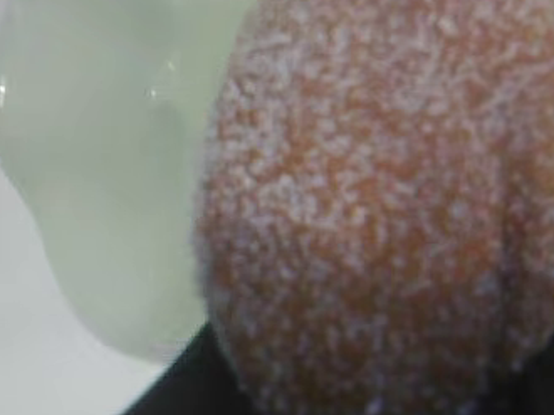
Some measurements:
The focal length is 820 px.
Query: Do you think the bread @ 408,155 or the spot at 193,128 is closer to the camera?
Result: bread @ 408,155
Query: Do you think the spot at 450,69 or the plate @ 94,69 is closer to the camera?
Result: spot at 450,69
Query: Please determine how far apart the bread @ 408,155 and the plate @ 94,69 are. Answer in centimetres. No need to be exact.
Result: 23
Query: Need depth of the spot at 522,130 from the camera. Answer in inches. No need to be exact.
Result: 3
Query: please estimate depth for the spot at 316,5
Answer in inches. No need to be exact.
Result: 3
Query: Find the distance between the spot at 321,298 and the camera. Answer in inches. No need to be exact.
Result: 3
